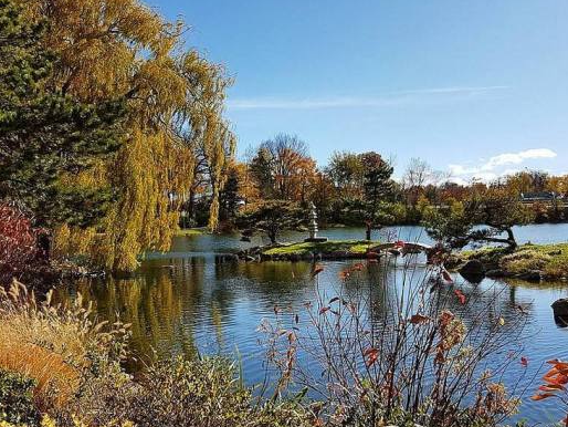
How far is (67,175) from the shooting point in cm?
1390

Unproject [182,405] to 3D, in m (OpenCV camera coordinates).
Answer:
(-0.64, 1.21, 3.71)

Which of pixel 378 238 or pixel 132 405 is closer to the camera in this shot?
pixel 132 405

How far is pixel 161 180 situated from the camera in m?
16.7

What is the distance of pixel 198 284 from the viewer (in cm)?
1734

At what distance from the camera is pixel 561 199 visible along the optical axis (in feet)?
171

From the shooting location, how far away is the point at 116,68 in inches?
587

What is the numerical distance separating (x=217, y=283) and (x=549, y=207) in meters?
36.8

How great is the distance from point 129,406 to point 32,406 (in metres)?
0.57

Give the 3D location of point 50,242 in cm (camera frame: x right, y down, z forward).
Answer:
(-590, 74, 1511)

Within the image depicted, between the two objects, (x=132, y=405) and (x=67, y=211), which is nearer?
(x=132, y=405)

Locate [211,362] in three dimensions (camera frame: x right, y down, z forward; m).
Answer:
(-0.64, 1.31, 5.18)

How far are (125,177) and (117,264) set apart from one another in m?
2.68

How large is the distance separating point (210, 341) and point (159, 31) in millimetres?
10015

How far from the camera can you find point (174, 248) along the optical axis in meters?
30.2

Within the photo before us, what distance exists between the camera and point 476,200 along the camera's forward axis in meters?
23.1

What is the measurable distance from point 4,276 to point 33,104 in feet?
16.4

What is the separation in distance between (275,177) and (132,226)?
37.3 meters

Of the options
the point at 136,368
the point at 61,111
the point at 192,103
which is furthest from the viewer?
the point at 192,103

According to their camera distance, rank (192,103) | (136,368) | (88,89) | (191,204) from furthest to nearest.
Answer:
(191,204) → (192,103) → (88,89) → (136,368)

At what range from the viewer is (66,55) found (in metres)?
14.5

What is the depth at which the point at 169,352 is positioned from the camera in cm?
909

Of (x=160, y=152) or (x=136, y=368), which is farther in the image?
(x=160, y=152)
